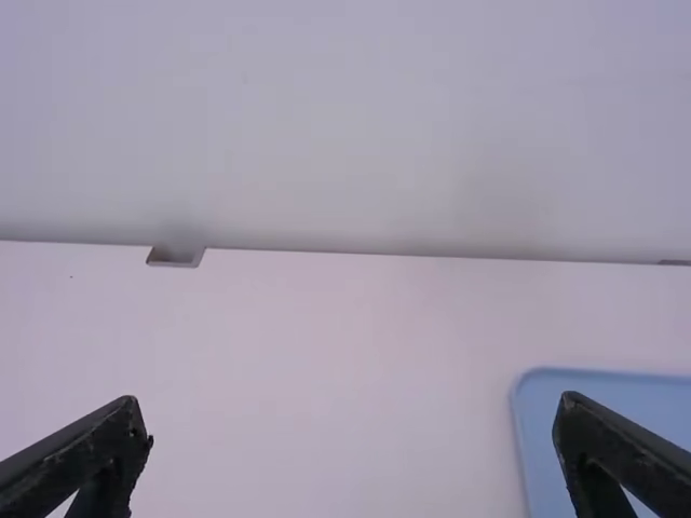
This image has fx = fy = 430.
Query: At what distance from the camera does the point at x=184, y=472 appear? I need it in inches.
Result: 13.2 inches
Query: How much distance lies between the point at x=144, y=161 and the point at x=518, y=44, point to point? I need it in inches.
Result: 15.0 inches
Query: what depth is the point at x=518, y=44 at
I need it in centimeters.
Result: 34.1 centimeters
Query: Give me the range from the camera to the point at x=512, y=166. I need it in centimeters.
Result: 42.4 centimeters
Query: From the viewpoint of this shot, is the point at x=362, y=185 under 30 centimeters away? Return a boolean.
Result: false
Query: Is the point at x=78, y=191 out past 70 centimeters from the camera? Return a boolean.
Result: false
